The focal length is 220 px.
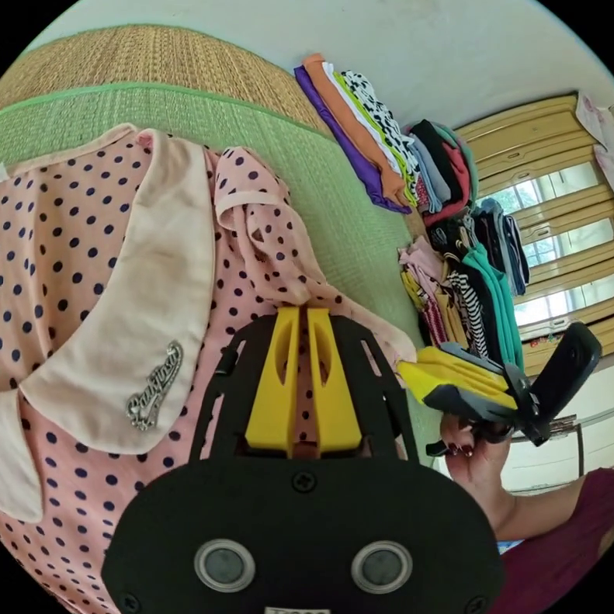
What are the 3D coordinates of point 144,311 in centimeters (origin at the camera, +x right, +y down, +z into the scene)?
(-10.5, 0.2, 11.8)

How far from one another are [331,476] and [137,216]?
0.191 m

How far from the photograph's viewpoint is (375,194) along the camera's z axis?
1.675 ft

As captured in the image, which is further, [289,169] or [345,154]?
[345,154]

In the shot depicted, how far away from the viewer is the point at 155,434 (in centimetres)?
10.5

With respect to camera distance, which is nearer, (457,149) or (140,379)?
(140,379)

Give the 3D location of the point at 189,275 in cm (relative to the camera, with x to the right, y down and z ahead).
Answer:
(-8.4, -2.3, 14.3)

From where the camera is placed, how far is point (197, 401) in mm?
130

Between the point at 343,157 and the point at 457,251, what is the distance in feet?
1.450

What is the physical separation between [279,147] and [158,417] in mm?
384

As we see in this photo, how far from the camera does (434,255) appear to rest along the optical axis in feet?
2.138

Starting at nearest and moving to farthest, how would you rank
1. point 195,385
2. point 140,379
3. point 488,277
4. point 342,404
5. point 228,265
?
point 342,404
point 140,379
point 195,385
point 228,265
point 488,277

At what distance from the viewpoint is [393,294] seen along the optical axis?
461 mm

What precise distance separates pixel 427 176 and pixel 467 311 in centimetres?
90.7

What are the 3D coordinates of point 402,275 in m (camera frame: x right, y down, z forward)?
(0.244, -0.083, 0.526)

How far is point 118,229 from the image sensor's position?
0.393ft

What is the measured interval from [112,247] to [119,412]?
113 mm

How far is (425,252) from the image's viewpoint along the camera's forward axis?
64.8 centimetres

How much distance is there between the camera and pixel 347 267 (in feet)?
1.144

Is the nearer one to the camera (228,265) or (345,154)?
(228,265)

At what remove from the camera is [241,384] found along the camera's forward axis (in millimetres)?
77

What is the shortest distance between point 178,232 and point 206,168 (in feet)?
0.235

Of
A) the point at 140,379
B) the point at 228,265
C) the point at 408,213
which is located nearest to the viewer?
the point at 140,379
